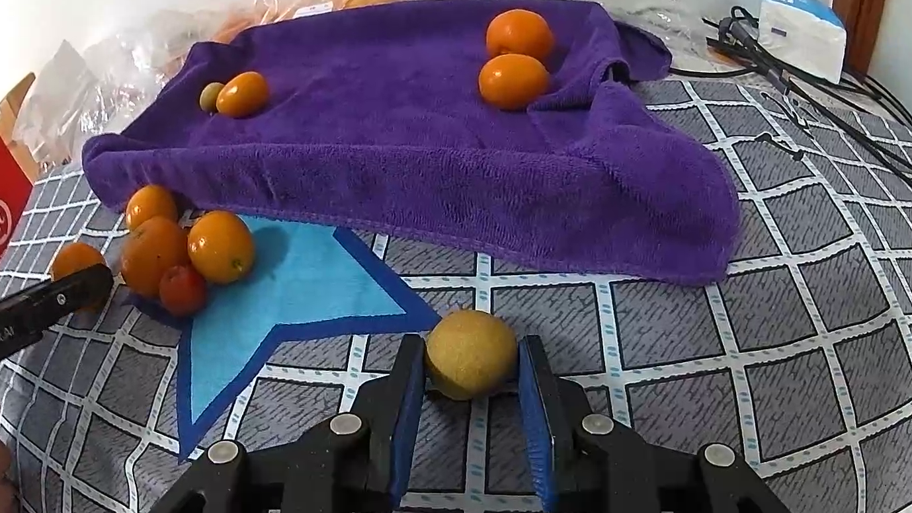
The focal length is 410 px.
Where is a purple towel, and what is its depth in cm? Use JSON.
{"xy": [377, 132], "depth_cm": 21.0}
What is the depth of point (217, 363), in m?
0.132
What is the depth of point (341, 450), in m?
0.069
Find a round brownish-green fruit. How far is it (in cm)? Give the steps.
Position in the image: (472, 350)
Opposite edges: (426, 355), (516, 355)
Apparent span = 516 - 426 = 90 px
True span ≈ 2.5 cm
Depth = focal length · true span / apparent span = 410 · 2.5 / 90 = 11.4 cm
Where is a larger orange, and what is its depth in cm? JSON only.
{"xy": [157, 245], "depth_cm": 14.5}
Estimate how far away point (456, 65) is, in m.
0.257
